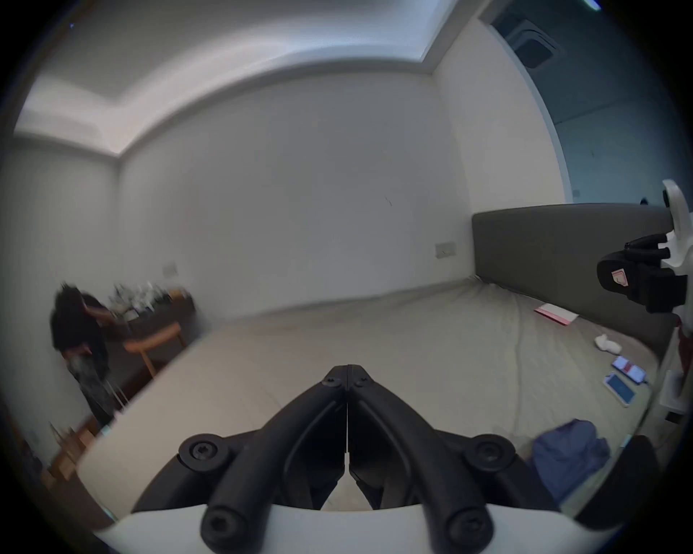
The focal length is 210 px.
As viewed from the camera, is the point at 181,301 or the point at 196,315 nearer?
the point at 181,301

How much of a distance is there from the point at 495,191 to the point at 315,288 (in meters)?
1.41

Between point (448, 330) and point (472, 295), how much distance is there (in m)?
0.45

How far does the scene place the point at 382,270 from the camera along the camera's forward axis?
1.39 metres

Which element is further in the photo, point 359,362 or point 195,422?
point 359,362

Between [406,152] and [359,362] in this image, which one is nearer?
[359,362]

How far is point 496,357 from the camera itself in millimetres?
528

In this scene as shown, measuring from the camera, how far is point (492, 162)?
3.267 ft

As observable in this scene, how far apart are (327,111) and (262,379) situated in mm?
1611

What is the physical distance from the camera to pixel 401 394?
48.7cm

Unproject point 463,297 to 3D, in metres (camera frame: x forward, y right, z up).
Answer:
(1.052, 0.665, -0.113)

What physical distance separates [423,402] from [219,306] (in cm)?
151.1

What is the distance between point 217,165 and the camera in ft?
3.81

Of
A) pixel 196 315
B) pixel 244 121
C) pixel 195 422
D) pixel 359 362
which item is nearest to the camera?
pixel 195 422

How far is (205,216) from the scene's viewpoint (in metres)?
1.24

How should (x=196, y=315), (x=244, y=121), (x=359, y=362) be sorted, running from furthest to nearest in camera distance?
1. (x=196, y=315)
2. (x=244, y=121)
3. (x=359, y=362)

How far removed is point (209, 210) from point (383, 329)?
4.621ft

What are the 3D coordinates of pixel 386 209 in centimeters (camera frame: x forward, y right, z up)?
(130.1, 26.5, 45.9)

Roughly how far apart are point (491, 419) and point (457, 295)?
0.88m

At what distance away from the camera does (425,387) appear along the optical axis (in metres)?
0.49

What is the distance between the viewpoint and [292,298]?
1.40m

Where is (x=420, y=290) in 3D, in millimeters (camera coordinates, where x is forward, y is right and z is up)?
(1283, 478, -84)

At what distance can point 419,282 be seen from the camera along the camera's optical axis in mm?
1422
